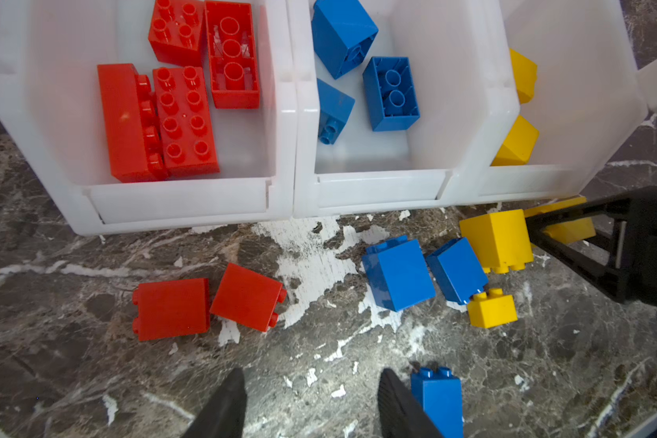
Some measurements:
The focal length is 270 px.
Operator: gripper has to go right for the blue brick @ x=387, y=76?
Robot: Yep
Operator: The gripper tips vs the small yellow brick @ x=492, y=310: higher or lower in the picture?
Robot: Lower
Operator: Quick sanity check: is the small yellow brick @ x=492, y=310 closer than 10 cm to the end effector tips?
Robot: Nope
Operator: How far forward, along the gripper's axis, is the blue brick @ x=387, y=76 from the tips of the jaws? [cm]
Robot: 17.8
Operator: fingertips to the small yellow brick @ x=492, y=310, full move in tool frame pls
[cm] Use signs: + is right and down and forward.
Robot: [14.5, 5.8, 9.8]
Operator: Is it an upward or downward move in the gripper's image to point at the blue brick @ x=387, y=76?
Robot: up
